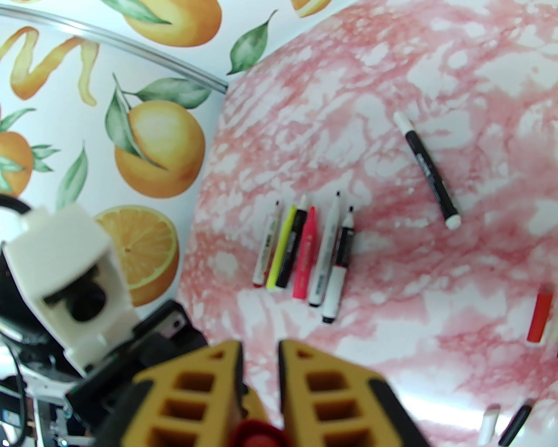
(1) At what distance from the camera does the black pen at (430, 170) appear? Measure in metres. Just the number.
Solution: 0.237
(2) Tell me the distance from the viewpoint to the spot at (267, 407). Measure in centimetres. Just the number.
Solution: 33.2
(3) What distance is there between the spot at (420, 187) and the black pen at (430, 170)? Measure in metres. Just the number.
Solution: 0.025
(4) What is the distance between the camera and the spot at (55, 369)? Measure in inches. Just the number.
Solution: 6.4
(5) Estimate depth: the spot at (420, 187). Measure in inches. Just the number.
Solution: 10.1
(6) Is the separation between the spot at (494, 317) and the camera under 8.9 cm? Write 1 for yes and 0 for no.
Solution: 0
